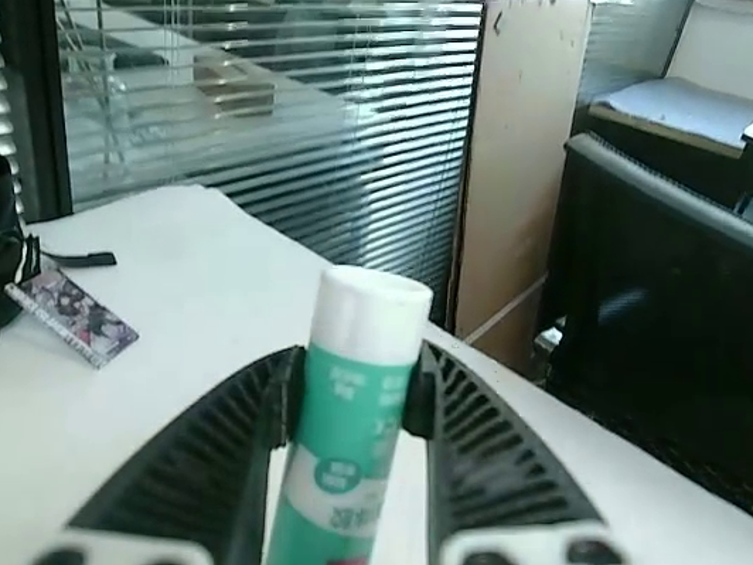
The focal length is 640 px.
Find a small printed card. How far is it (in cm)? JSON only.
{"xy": [51, 296], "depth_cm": 53.6}
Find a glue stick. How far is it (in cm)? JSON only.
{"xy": [371, 313], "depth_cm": 12.3}
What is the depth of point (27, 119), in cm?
65.7
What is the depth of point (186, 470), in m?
0.094
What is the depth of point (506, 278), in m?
1.357
